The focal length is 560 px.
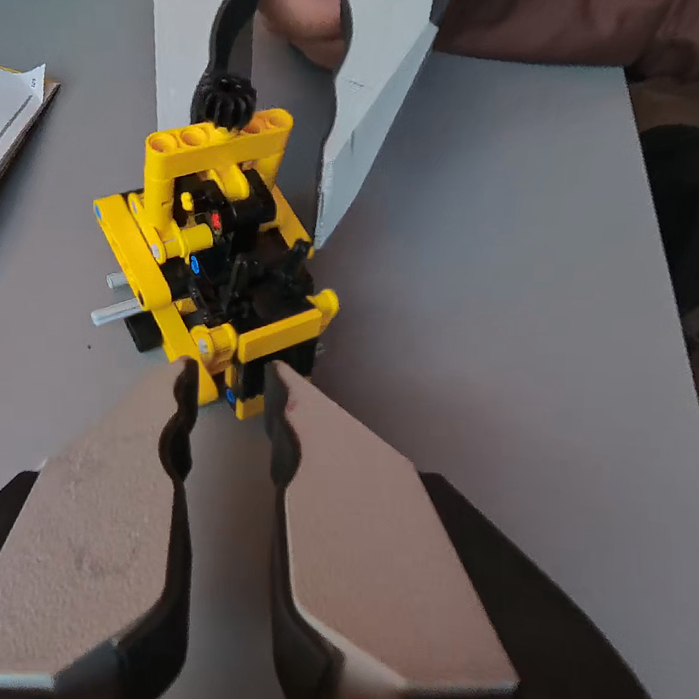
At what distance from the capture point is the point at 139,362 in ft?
0.561

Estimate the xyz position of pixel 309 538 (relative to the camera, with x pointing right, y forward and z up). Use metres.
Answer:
(-0.006, 0.080, -0.028)

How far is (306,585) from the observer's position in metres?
0.072

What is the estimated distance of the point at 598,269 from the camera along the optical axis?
10.30 inches

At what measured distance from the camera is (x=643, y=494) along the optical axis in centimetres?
21.0

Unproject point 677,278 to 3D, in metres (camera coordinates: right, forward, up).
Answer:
(0.453, 0.943, 0.091)

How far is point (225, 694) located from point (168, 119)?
166 mm

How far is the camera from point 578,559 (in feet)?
0.618

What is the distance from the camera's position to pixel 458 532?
8.6 centimetres

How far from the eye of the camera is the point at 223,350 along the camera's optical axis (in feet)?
0.471

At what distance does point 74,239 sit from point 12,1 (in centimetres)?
13.0

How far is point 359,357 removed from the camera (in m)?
0.200

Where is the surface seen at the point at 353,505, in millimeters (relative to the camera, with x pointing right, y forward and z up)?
(0, 88, -25)

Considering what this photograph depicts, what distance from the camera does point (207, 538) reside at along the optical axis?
0.151m
